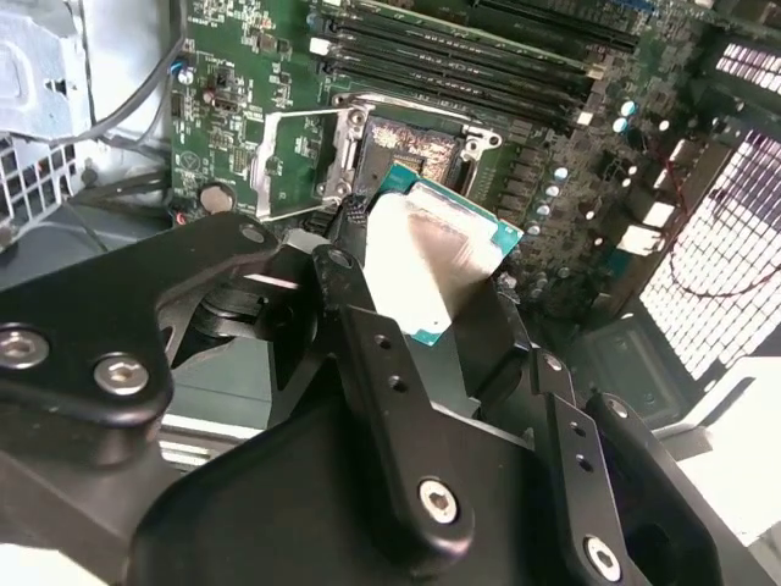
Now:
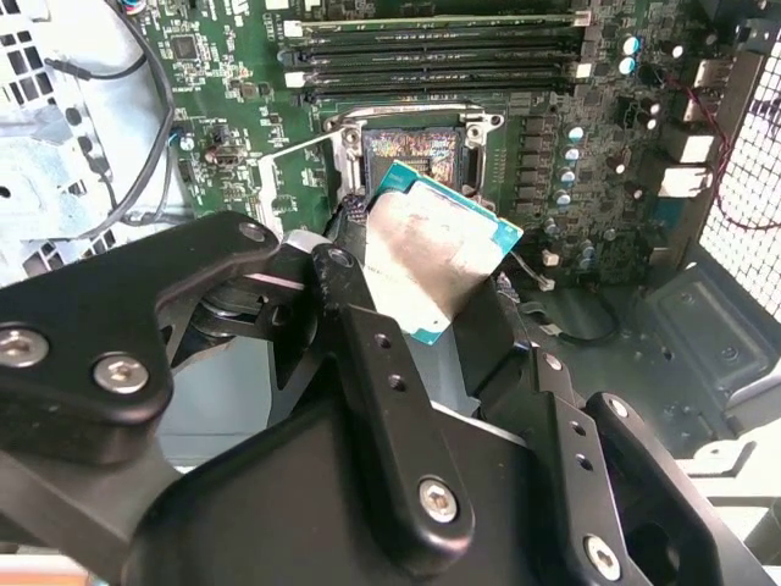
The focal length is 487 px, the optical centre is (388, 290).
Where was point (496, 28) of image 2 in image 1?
[518, 56]
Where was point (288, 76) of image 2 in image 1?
[314, 40]
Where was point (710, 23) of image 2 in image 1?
[693, 109]
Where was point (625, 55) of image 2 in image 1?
[620, 115]
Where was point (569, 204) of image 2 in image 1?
[536, 235]
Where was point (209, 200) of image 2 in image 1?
[192, 141]
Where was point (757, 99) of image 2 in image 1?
[717, 185]
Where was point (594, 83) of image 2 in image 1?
[588, 132]
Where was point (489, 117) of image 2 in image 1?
[489, 136]
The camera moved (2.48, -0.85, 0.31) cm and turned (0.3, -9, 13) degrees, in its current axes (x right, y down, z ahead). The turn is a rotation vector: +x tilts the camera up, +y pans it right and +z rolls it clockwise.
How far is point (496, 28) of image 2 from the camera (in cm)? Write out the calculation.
Match in image 1: (518, 56)
Lens distortion: small
Without the rotation = (518, 56) rotated by (-0.3, 9, -13) degrees = (543, 15)
Shift in x = 543 − 496 = 47 px
Pixels from centre = 543 − 388 = 155 px
Depth = (focal length × move right − pixels from centre × move ahead) / shift = (487 × 2.48 − 155 × 0.31) / 47 = (1207.76 − 48.05) / 47 = 1159.71 / 47 = 24.7 cm
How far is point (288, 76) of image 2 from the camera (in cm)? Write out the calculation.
Match in image 1: (314, 40)
Lens distortion: small
Without the rotation = (314, 40) rotated by (-0.3, 9, -13) degrees = (338, 62)
Shift in x = 338 − 288 = 50 px
Pixels from centre = 338 − 388 = -50 px
Depth = (focal length × move right − pixels from centre × move ahead) / shift = (487 × 2.48 − (-50) × 0.31) / 50 = (1207.76 − (-15.5)) / 50 = 1223.26 / 50 = 24.5 cm
